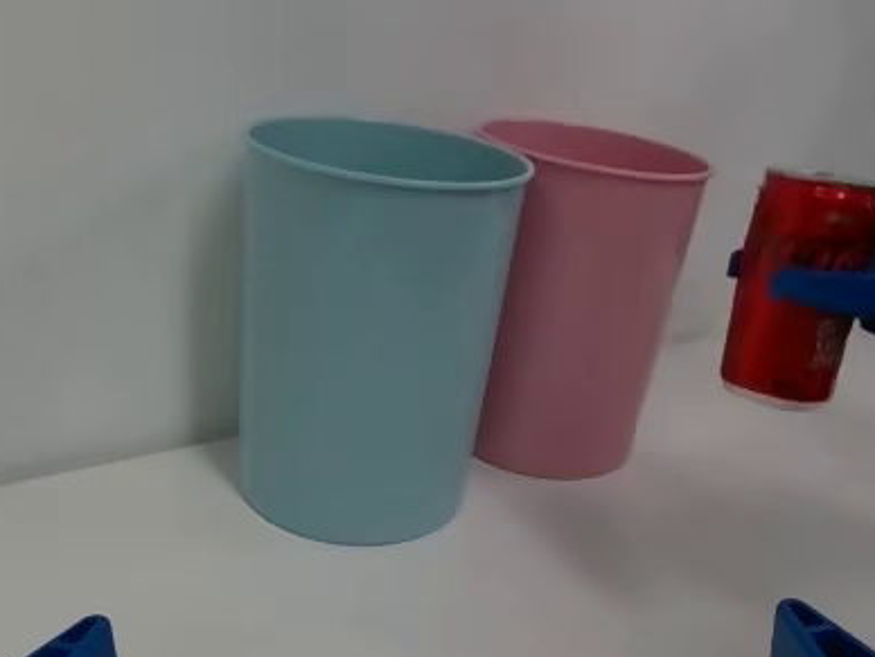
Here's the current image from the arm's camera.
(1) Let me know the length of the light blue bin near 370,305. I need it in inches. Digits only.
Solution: 10.3
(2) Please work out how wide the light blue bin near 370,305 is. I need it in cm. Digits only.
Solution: 13.8
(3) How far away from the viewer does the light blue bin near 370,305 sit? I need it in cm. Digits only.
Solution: 44.9
